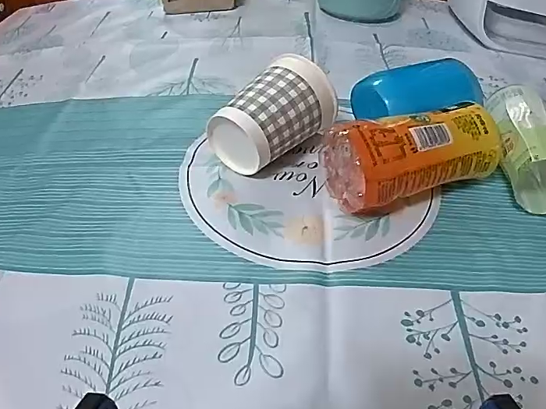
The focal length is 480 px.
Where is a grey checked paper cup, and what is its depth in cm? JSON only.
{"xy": [276, 112], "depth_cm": 33.3}
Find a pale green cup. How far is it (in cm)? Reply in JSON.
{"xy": [533, 147], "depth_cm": 31.9}
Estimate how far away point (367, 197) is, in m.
0.311
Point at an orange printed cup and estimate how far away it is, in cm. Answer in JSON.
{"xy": [413, 163], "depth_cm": 31.0}
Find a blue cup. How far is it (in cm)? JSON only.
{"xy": [416, 89], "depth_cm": 36.6}
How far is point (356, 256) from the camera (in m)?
0.319
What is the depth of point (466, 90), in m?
0.374
